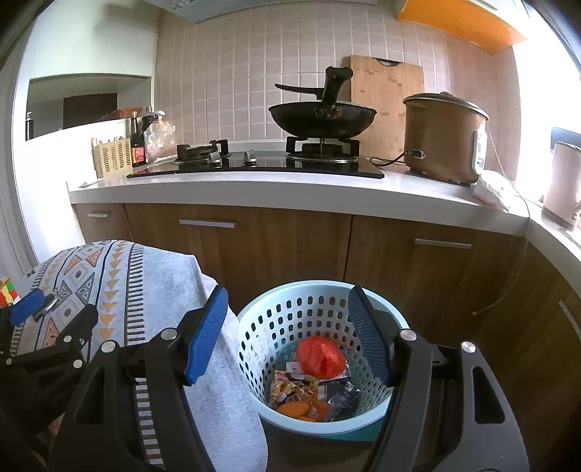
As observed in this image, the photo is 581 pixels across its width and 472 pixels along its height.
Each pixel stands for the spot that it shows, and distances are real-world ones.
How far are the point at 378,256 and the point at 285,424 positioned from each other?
34.3 centimetres

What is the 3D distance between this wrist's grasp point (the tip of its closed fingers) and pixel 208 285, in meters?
0.210

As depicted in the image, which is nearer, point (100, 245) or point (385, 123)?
point (100, 245)

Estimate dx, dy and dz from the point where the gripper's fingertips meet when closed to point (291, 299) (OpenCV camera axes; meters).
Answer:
(0.002, 0.077, 0.263)

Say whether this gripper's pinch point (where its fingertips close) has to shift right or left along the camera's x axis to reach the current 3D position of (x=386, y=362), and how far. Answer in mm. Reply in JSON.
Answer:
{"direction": "right", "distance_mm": 33}

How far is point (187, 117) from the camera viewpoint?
91.8 cm

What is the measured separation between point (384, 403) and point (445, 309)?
38.1cm

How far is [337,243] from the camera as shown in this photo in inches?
16.77

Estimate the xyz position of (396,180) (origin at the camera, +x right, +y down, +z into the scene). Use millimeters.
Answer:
(223, -117, 422)

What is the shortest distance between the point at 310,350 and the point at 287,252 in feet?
0.659

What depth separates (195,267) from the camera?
332mm

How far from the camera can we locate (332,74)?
26.1cm

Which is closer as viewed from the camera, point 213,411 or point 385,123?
point 213,411

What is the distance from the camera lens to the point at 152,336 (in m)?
0.213

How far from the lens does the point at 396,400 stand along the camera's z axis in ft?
0.145

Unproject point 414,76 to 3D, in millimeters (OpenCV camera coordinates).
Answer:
(501, -644, 624)

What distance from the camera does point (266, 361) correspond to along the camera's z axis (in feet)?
1.288

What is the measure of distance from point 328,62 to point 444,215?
781mm

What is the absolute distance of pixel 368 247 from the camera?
1.366ft

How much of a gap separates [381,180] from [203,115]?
0.908 metres

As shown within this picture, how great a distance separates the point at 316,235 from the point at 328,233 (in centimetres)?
2.4

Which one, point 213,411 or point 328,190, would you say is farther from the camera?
point 328,190

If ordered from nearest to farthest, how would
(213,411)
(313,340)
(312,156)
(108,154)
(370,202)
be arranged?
(213,411) → (370,202) → (313,340) → (312,156) → (108,154)

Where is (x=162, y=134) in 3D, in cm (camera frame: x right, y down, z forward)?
(-62.7, -50.2, 88.4)

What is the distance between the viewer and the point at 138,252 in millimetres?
348

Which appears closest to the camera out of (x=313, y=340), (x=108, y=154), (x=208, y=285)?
(x=208, y=285)

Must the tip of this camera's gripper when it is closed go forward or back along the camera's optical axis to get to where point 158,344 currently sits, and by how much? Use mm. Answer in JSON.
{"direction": "back", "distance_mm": 64}
